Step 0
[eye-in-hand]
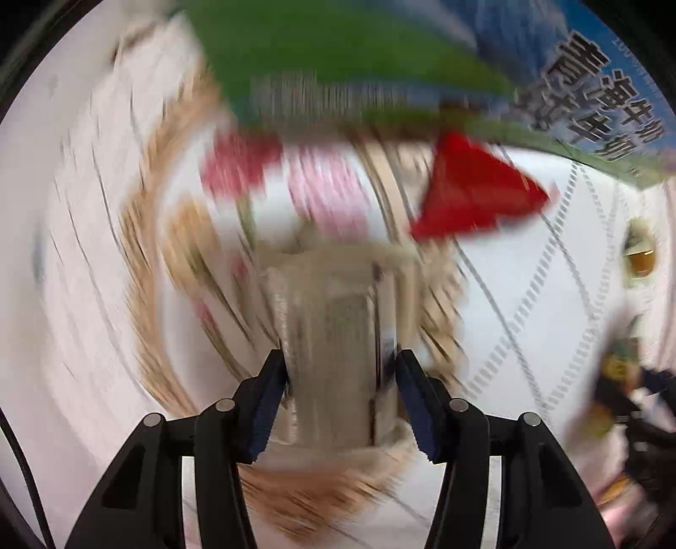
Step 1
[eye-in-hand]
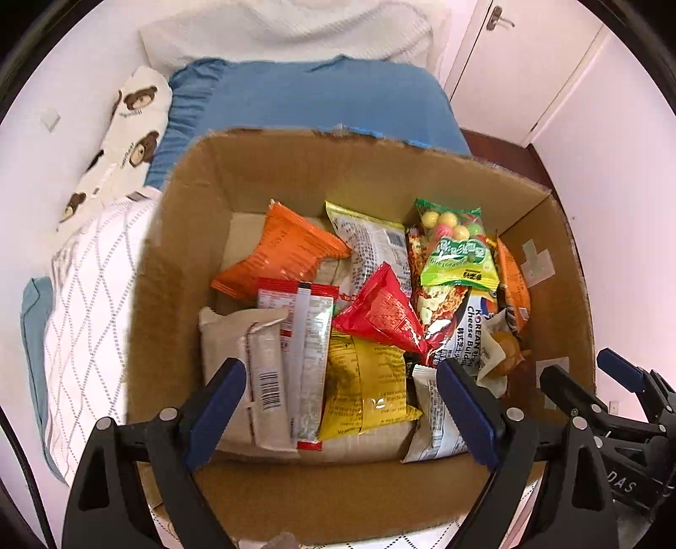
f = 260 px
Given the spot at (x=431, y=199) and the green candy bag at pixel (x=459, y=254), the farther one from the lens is the spot at (x=431, y=199).
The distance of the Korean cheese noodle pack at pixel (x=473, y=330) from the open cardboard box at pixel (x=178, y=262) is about twenty-three centimetres.
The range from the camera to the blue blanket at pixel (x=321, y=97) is seventy-nine centimetres.
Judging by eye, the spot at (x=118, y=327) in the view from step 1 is twenty centimetres from the camera.
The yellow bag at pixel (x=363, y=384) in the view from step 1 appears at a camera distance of seventeen centimetres.
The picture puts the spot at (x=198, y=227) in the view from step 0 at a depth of twelve centimetres.
